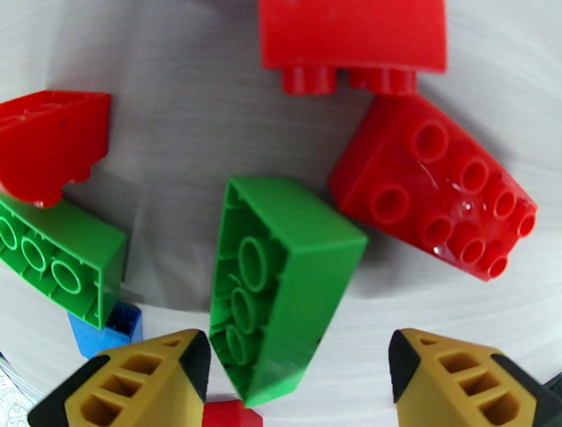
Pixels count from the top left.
With two side-by-side cameras at this spot, which would have the smaller pixel offset between views: the blue brick seen at <121, 329> or the green brick seen at <289, 254>?
the blue brick

Is a small leftward camera yaw a good way to centre the red two-by-four brick seen at <412, 175>?
no

Rotate this image 180 degrees: would the red two-by-four brick seen at <412, 175> then appear lower than the blue brick seen at <121, 329>?
yes

Suppose a robot drags the red two-by-four brick seen at <412, 175> a little to the left. Relative to the image, is that away from the centre or toward the centre?
toward the centre

Were the photo printed and hung upside down on a wall, which of the red two-by-four brick seen at <412, 175> or the blue brick seen at <121, 329> would be seen nearer the floor?
the red two-by-four brick

If crop_x is updated from the blue brick seen at <121, 329>'s center x to the green brick seen at <289, 254>'s center x, does the crop move toward the right or left?
right

